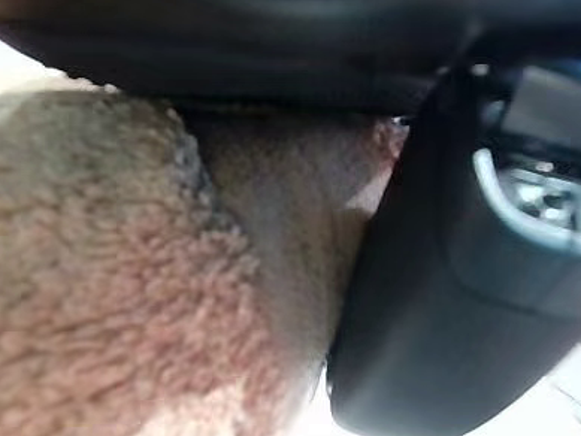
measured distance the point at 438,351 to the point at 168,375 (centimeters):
3.8
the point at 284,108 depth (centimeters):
7.8
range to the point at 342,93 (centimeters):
6.9
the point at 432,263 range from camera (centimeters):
5.7
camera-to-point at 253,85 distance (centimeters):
6.6
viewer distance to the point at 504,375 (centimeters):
6.2
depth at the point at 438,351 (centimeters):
6.3
